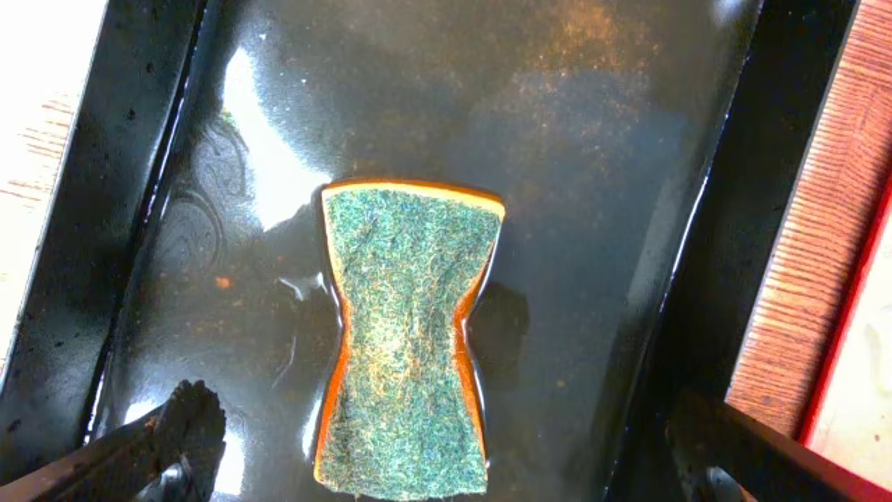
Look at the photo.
Looking at this frame, how far are the fingertips from the black tray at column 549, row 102 (cm)? -> approx. 11.2 centimetres
Looking at this frame, how far are the fingertips from the sponge (cm)? -> approx. 5.1 centimetres
